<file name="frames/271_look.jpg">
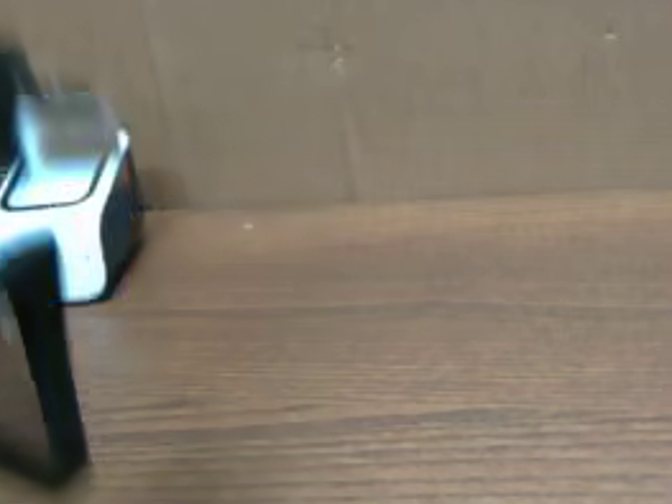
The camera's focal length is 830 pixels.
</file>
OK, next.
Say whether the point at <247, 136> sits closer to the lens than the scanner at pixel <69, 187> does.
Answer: no
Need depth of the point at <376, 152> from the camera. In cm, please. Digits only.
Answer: 64.9
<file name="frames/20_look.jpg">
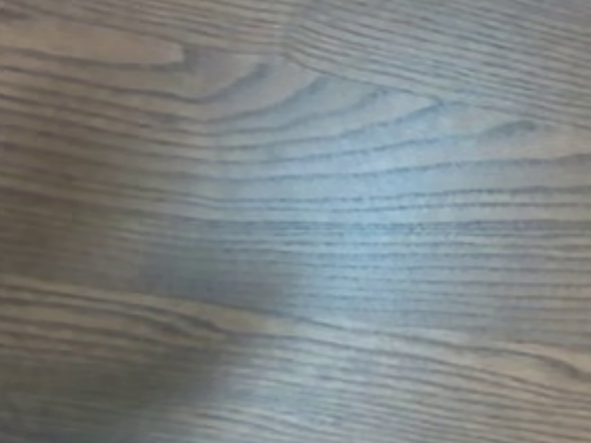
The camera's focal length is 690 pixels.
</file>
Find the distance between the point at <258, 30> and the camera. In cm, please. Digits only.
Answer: 34.7
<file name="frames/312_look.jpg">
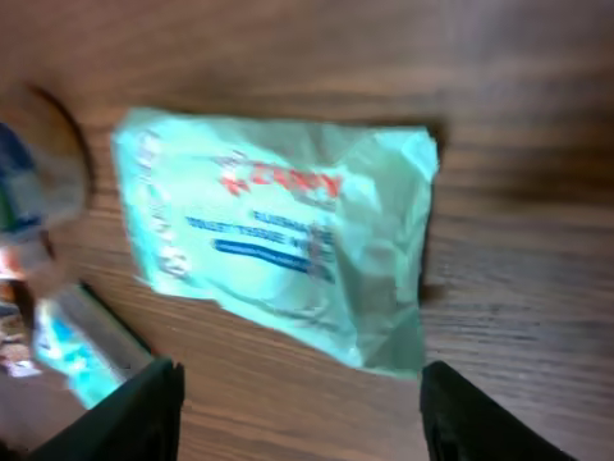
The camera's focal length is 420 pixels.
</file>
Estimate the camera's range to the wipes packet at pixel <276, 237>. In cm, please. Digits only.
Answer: 13.4
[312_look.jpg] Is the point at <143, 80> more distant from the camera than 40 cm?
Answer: no
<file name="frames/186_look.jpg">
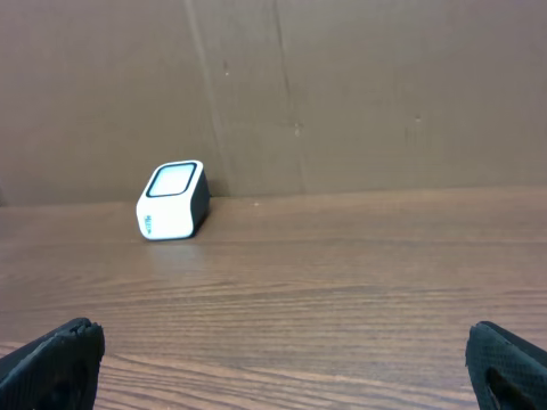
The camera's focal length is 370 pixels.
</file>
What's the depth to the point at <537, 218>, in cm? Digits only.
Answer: 46.1
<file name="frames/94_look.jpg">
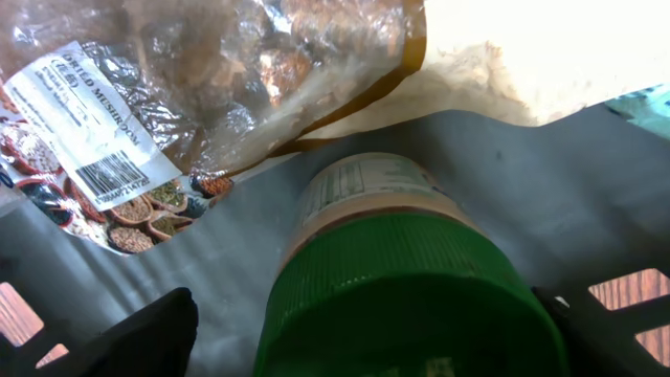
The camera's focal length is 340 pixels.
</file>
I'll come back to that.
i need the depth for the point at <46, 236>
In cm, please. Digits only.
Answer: 15.1
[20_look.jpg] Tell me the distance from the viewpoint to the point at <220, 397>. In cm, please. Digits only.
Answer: 34.2
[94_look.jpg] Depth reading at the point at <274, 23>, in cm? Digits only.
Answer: 9.7
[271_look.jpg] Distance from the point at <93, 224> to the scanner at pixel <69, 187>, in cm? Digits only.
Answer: 4.5
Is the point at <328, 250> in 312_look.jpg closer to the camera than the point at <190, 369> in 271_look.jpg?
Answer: yes
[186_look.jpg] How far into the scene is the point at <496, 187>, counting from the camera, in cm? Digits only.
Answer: 56.1
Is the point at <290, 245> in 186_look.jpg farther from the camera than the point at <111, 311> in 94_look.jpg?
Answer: yes
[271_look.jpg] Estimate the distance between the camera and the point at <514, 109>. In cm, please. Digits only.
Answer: 60.6
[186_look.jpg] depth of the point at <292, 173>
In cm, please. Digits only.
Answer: 66.2
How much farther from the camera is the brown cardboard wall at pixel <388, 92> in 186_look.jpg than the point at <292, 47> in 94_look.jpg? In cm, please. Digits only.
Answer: 45.3
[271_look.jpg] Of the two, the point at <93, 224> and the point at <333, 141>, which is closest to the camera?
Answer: point at <93, 224>
